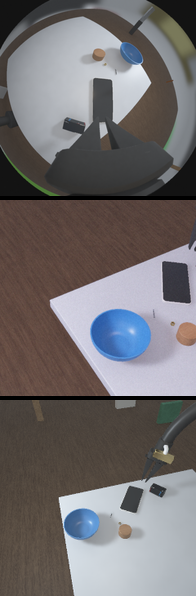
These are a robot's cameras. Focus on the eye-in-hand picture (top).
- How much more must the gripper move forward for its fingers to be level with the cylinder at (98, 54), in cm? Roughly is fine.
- 9 cm
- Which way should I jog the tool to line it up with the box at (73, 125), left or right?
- left
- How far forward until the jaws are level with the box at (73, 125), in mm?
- 28 mm
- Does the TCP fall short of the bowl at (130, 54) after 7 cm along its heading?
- yes
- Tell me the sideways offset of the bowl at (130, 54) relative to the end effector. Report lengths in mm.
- right: 177 mm
